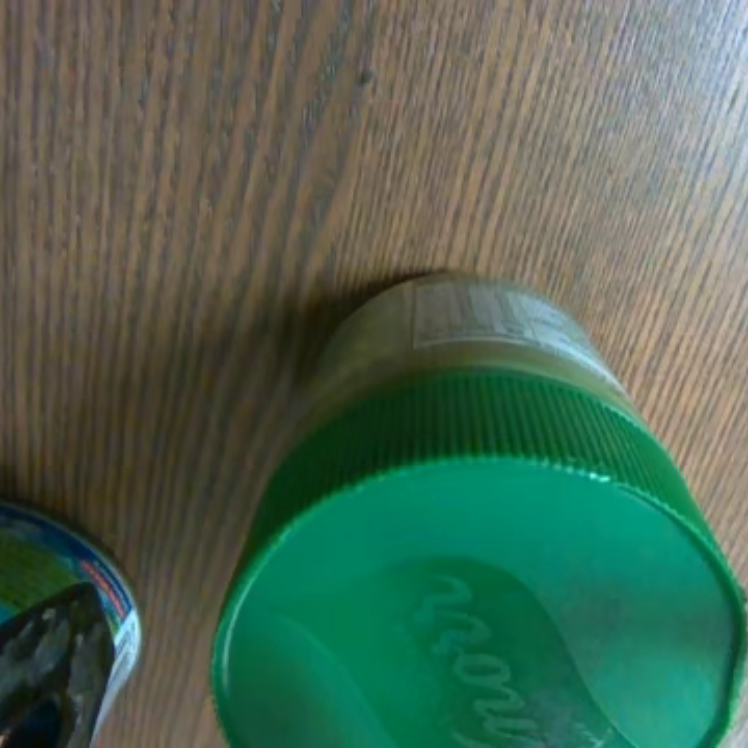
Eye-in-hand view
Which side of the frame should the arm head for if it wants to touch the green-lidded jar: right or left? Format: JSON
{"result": "right"}

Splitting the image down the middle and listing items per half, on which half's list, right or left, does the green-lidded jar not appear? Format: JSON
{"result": "left"}

